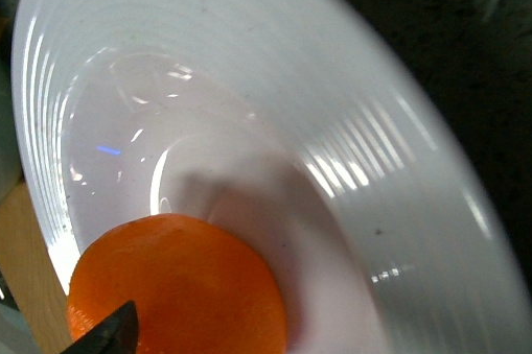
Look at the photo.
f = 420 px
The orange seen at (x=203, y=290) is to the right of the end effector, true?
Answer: No
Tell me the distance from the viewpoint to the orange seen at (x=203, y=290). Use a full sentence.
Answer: The picture puts the orange seen at (x=203, y=290) at a depth of 11.5 cm.
